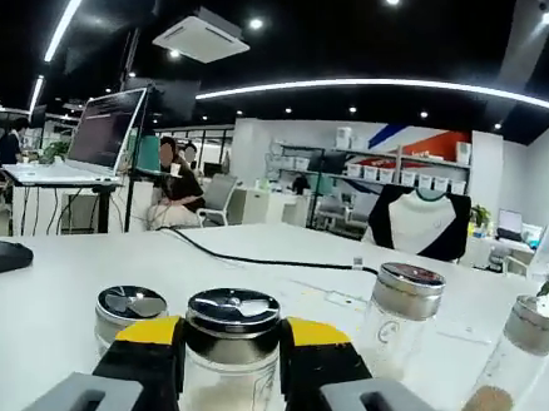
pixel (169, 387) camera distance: 60 mm.
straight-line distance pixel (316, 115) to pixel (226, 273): 5745 mm.
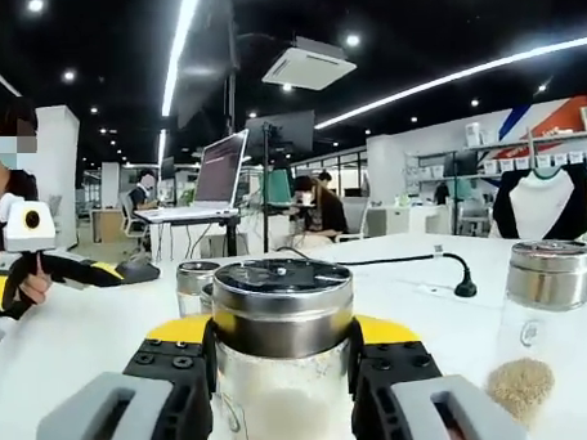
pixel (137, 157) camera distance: 5375 mm.
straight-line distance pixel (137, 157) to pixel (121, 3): 4172 mm.
